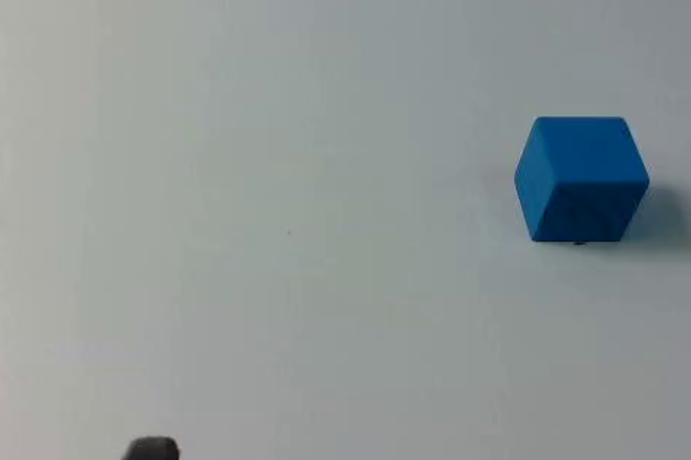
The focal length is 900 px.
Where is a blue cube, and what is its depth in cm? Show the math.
Pixel: (582, 177)
Endpoints: (514, 180), (649, 180)
Apparent span = 649 - 514 = 135 px
Actual span ≈ 7.5 cm
Distance = focal length × actual span / apparent span = 900 × 7.5 / 135 = 50.0 cm
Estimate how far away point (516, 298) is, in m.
0.49
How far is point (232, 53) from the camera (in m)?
0.63
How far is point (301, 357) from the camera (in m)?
0.47
